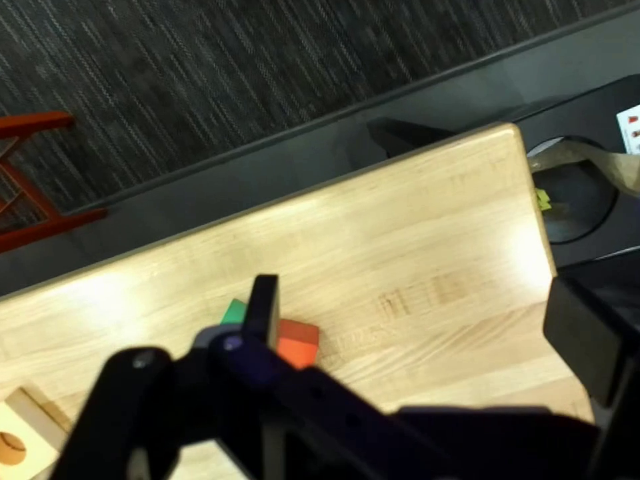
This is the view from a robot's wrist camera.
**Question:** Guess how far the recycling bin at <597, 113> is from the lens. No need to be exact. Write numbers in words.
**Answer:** Eighty-two centimetres.

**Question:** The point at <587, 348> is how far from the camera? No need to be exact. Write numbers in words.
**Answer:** Fourteen centimetres.

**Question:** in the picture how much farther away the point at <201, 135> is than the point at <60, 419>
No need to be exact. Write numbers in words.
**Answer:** Ninety centimetres.

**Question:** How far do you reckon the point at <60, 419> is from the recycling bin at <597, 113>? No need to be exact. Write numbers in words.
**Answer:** Eighty-nine centimetres.

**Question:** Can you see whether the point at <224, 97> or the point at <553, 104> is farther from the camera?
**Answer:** The point at <224, 97>.

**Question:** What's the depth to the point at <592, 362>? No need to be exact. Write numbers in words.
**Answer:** Thirteen centimetres.

